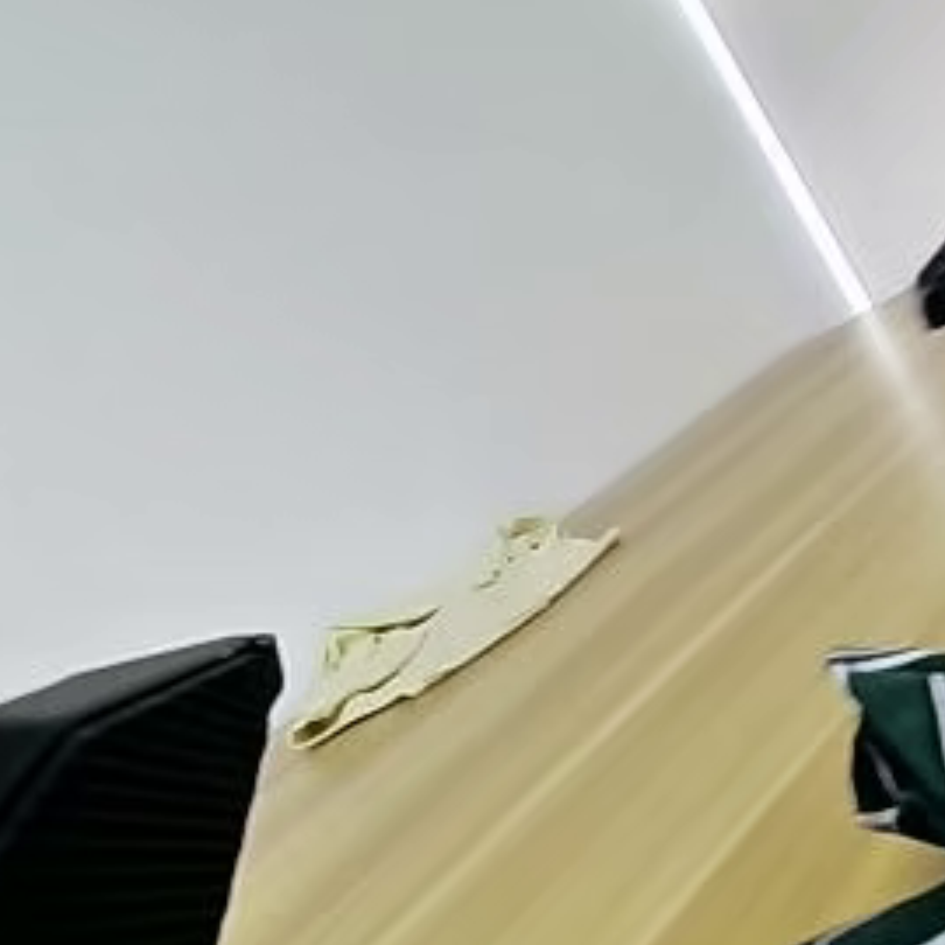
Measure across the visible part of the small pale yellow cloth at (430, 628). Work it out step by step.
Real size ≈ 21.5 cm
Edge pixels: (305, 705), (580, 537)
Apparent size = √((580 − 305)² + (705 − 537)²) = 322 px
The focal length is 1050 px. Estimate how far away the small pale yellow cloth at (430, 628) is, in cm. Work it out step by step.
Depth = focal length × real size ÷ apparent size = 1050 × 21.5 ÷ 322 = 70.1 cm
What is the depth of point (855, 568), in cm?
42.2
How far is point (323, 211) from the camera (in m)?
0.767
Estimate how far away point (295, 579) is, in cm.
73.3
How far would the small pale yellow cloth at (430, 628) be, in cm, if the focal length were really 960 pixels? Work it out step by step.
Depth = focal length × real size ÷ apparent size = 960 × 21.5 ÷ 322 = 64.1 cm
